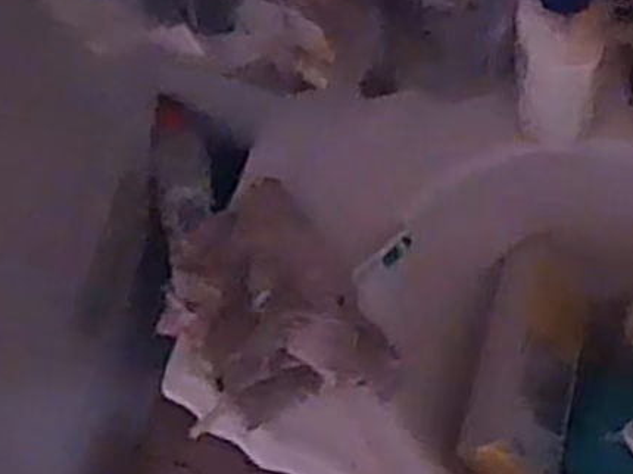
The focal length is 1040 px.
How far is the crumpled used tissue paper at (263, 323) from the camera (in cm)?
64.4
